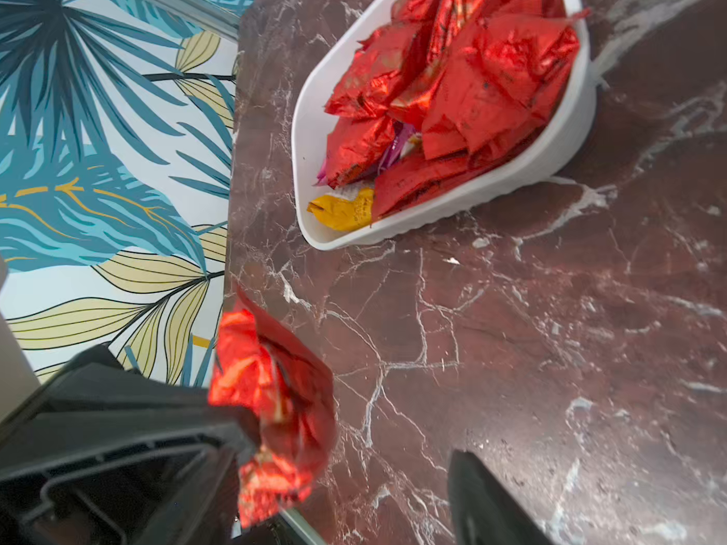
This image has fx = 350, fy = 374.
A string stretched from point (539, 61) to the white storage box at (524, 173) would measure 51 mm.
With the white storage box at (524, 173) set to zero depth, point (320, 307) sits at 213 mm.
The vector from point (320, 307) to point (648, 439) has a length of 299 mm.
